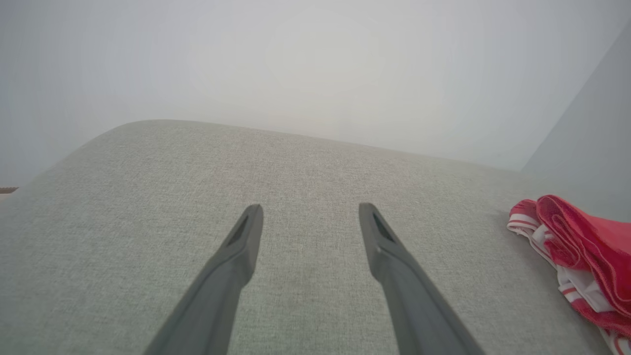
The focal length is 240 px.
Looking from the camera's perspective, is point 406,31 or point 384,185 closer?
point 384,185

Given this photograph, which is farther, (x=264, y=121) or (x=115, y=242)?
(x=264, y=121)

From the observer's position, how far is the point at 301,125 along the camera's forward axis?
619 mm

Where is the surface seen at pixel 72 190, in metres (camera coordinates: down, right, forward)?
(0.003, -0.260, 0.242)

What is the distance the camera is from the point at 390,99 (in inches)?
22.94

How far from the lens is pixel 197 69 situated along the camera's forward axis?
54.1 centimetres

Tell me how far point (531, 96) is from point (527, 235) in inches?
20.13

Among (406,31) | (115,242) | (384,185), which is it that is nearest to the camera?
(115,242)

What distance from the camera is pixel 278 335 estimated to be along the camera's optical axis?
15.9 cm

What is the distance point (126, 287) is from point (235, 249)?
150 millimetres

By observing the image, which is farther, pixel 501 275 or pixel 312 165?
pixel 312 165

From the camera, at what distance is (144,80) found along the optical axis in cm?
55.2

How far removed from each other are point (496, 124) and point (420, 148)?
0.20 meters

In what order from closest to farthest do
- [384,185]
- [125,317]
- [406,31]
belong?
[125,317], [384,185], [406,31]

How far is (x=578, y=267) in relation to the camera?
206 millimetres

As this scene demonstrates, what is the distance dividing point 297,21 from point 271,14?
0.183 ft

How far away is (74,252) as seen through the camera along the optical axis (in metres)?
0.18

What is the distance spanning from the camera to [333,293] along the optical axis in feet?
0.61

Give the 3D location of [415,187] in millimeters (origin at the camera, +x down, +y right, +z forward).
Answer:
(-1, 131, 320)

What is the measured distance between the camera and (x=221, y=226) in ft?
0.72

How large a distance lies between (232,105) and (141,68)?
0.22 m

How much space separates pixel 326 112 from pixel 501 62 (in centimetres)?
41.6

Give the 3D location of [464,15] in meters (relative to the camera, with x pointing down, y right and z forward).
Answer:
(-0.357, 0.305, 0.482)
